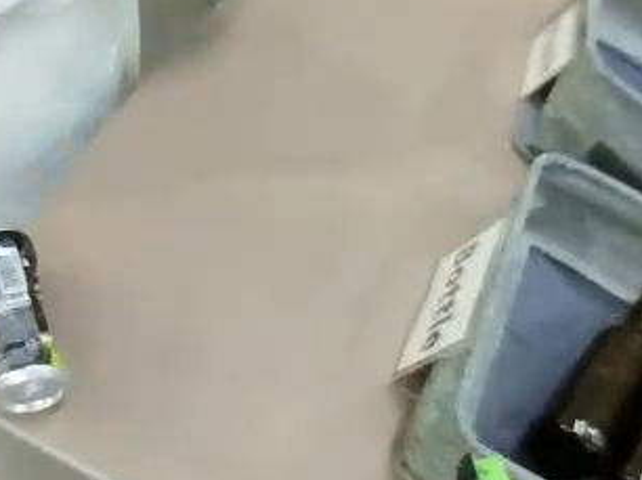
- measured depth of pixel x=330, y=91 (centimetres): 67.8
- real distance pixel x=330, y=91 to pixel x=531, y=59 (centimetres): 24.4
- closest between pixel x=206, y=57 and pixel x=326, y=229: pixel x=326, y=229
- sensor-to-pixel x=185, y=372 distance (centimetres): 48.0
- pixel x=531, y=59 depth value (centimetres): 77.6
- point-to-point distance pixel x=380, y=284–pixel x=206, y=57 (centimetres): 27.1
